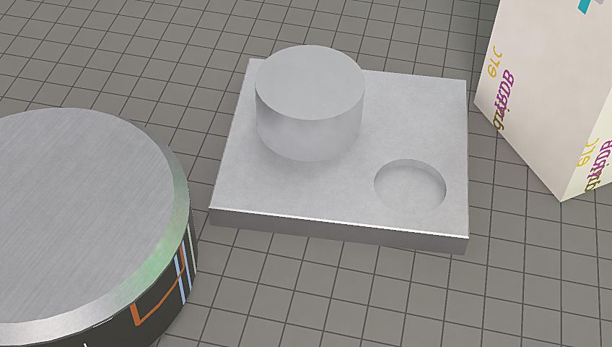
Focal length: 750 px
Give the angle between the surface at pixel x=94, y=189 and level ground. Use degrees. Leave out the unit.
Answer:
0
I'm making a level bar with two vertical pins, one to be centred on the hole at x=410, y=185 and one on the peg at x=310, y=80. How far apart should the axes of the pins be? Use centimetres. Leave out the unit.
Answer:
4.5
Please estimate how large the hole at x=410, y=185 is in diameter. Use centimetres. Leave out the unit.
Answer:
2.4
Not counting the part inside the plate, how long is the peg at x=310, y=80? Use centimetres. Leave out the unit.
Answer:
2.0
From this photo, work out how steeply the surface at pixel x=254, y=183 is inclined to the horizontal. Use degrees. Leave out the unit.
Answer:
0
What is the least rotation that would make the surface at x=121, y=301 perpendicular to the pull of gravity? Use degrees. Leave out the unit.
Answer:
45
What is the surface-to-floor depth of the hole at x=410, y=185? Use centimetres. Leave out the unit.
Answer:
0.4
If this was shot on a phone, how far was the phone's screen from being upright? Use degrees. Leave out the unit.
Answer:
49
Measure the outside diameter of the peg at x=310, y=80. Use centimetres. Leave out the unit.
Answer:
3.8
